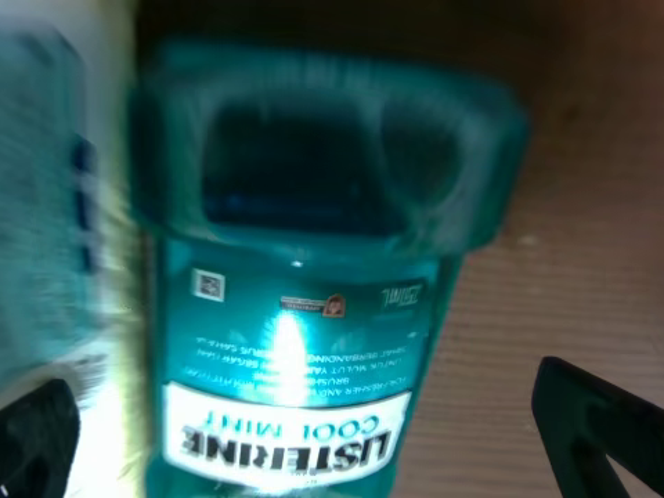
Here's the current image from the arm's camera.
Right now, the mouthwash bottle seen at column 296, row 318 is 21 mm from the gripper tips.
